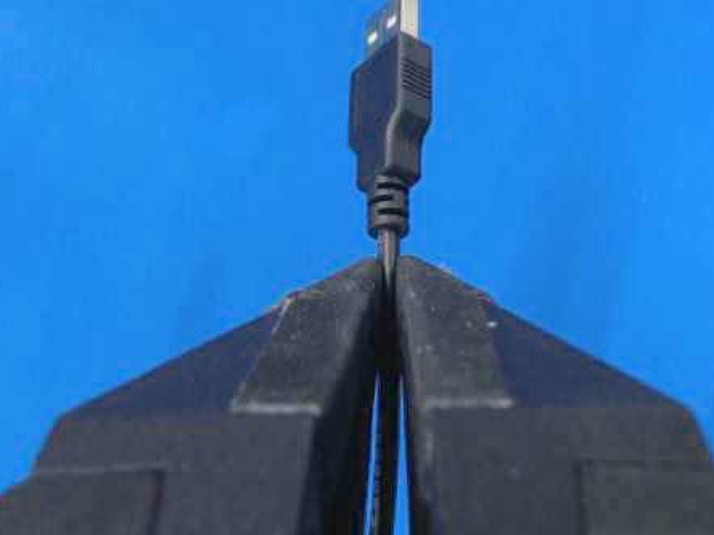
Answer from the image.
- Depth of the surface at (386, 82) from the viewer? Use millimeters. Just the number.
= 168
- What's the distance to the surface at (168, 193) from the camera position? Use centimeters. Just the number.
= 24.6
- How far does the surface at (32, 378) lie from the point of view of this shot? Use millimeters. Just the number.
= 229
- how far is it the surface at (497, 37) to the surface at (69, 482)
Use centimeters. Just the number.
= 21.5
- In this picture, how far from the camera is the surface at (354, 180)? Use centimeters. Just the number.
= 24.9
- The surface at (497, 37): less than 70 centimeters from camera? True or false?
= True.
